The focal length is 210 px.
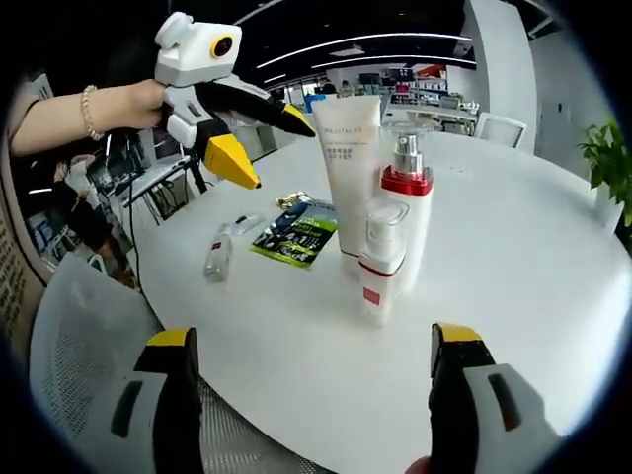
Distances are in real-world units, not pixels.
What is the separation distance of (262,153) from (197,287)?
12.545 ft

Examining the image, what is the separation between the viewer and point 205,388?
14.6 centimetres

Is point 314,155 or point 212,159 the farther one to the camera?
point 314,155

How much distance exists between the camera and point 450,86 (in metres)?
3.228

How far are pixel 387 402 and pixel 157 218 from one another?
6.556ft

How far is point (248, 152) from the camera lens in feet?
11.279

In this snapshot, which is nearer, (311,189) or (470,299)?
(470,299)

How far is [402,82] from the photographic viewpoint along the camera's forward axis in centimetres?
340.6

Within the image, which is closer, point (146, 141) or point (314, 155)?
point (314, 155)

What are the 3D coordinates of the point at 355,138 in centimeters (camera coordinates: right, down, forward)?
(3.3, -7.6, 14.8)

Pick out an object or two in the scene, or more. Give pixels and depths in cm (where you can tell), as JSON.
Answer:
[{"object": "glossy dark-and-green sachet", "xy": [294, 235], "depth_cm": 31.8}, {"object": "small white tube", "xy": [218, 256], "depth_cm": 27.2}, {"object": "short white spray bottle", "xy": [379, 259], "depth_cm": 12.8}, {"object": "tall white tube", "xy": [348, 163], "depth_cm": 16.2}, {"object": "clear pump bottle", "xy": [406, 212]}]

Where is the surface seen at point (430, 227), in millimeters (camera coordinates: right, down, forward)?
(172, -13, 275)

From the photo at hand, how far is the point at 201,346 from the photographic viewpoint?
18.8 centimetres

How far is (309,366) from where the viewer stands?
0.160 meters

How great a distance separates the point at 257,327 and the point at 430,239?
24.6 centimetres

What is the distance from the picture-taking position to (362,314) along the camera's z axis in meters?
0.194

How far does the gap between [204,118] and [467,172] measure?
0.553 metres

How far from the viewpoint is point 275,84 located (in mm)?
4337
